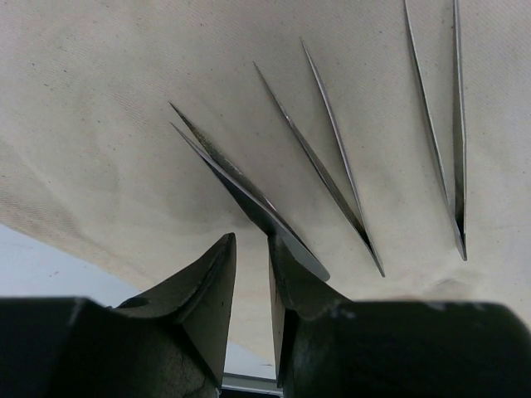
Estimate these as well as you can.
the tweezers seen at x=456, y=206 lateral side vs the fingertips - Right.
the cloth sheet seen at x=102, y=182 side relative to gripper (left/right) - Left.
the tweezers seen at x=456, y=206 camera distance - 0.145 meters.
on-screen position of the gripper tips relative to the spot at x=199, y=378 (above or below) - Above.
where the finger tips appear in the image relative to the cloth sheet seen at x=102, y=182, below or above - Below.
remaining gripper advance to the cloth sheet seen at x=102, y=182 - 0.011 meters.
